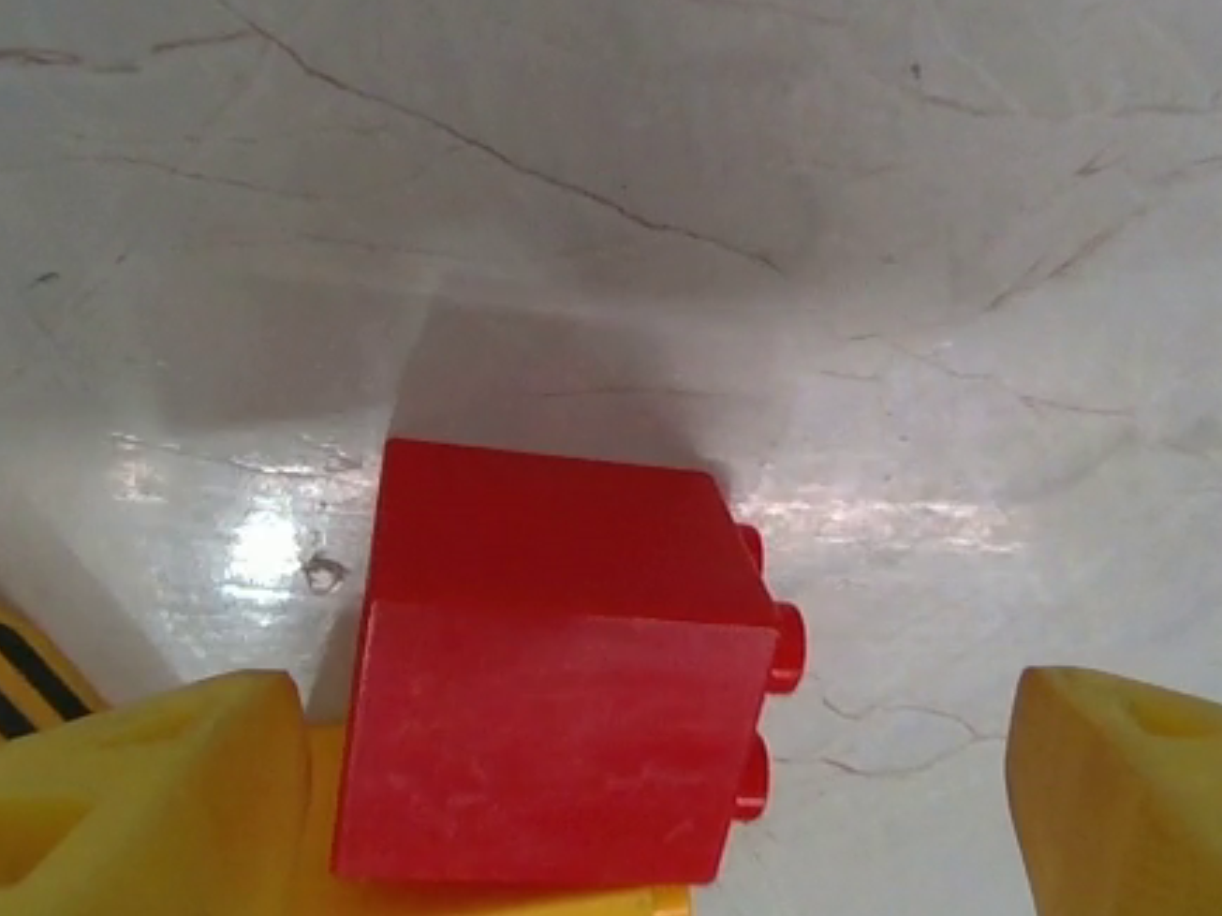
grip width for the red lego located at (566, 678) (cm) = 3.8
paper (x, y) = Paper not found
